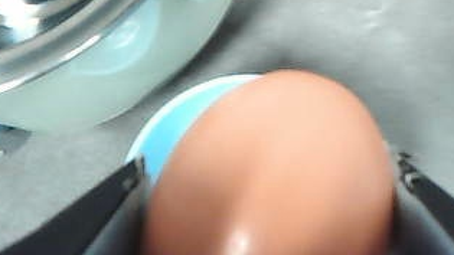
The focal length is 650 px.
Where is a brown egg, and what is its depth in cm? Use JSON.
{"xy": [265, 229], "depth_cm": 10.6}
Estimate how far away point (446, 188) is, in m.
0.35
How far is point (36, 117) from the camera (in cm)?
26.9
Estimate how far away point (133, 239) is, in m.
0.12
